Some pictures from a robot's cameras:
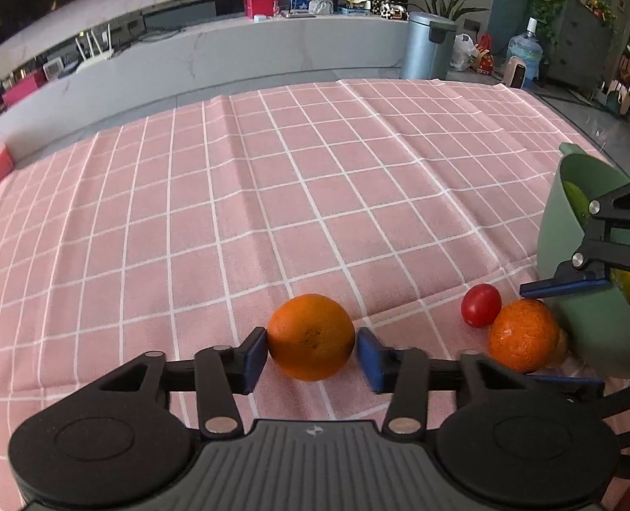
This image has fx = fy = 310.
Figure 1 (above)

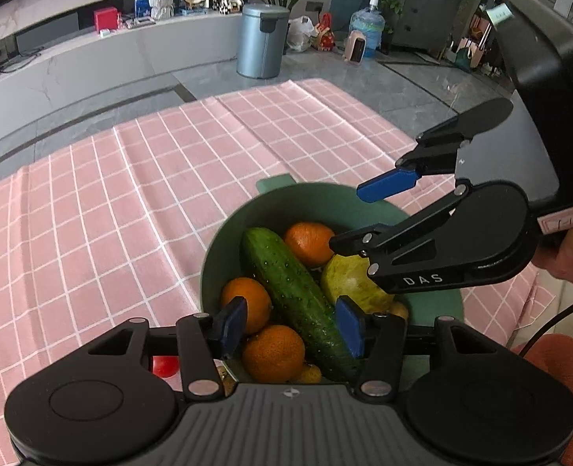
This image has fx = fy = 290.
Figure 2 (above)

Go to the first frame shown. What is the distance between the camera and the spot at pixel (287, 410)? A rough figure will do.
In camera coordinates, the spot at pixel (287, 410) has a depth of 15 cm.
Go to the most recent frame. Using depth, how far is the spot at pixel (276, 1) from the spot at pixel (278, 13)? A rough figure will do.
The vector from the spot at pixel (276, 1) to the spot at pixel (278, 13) has a length of 54 cm.
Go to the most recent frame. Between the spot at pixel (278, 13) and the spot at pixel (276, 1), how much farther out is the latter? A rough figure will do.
Compared with the spot at pixel (278, 13), the spot at pixel (276, 1) is farther from the lens by 32 cm.
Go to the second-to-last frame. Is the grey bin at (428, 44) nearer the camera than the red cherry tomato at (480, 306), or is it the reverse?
The nearer to the camera, of the grey bin at (428, 44) and the red cherry tomato at (480, 306), is the red cherry tomato.
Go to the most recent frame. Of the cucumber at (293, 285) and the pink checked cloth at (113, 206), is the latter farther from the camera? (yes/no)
Yes
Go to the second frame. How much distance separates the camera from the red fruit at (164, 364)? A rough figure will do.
By my estimate, the red fruit at (164, 364) is 19 cm from the camera.
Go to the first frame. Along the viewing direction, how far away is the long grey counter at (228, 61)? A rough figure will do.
The picture puts the long grey counter at (228, 61) at a depth of 124 cm.
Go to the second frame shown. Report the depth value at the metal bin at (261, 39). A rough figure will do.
The metal bin at (261, 39) has a depth from the camera of 123 cm.
